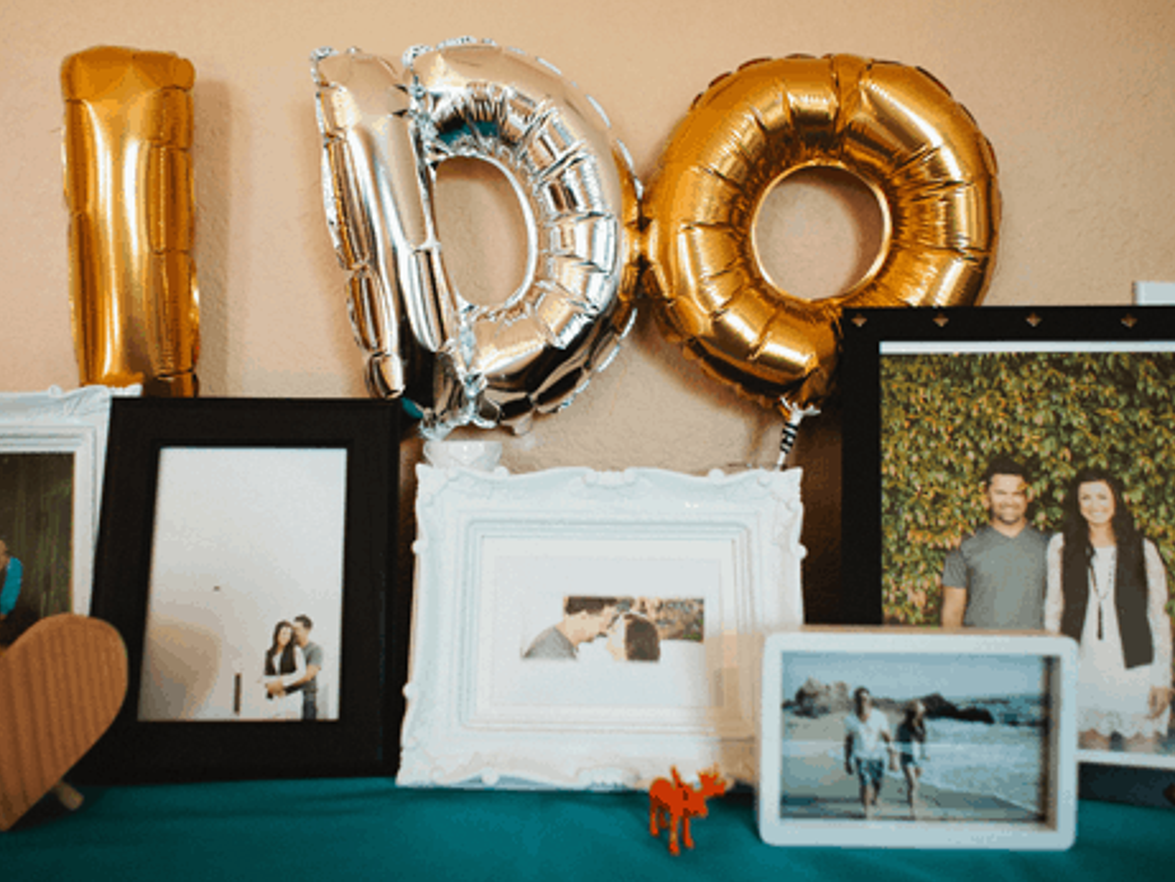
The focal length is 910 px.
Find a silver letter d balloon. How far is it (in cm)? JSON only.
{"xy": [409, 243], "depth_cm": 63.1}
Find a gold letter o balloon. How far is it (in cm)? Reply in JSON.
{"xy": [783, 144], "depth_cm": 65.6}
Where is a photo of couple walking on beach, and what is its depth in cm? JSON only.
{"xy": [913, 737], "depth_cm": 50.3}
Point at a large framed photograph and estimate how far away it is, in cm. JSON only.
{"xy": [592, 623], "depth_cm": 57.2}
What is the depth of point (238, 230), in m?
0.725
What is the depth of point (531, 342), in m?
0.638
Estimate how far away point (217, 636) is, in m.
0.577
